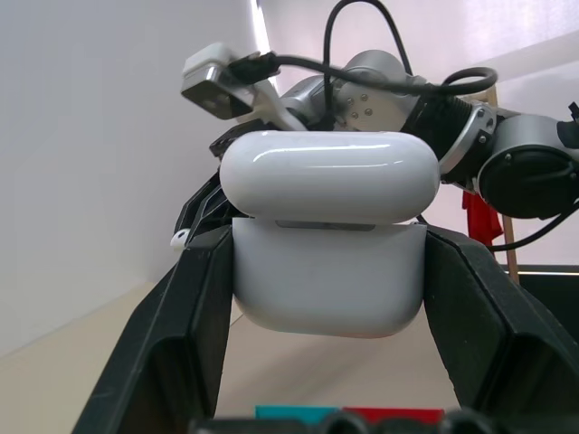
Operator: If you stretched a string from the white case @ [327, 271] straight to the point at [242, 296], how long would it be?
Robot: 24 mm
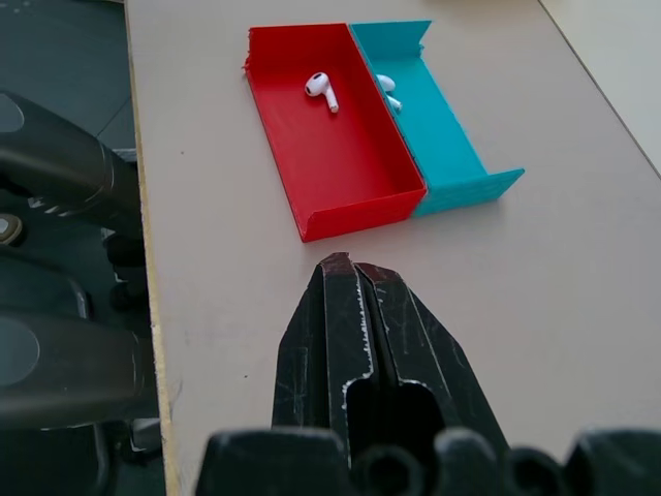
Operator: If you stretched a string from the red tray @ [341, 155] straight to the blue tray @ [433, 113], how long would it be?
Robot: 90 mm
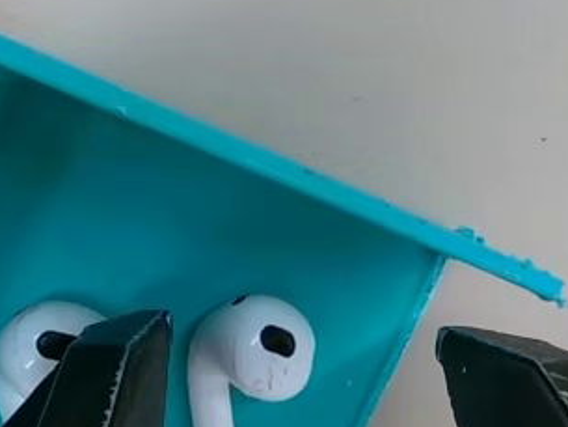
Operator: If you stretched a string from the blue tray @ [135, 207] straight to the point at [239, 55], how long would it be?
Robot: 26 mm
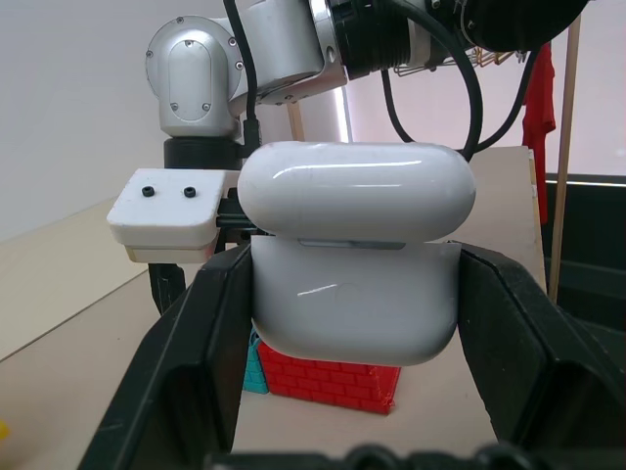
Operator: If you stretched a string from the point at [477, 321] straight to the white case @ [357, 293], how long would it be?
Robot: 26 mm
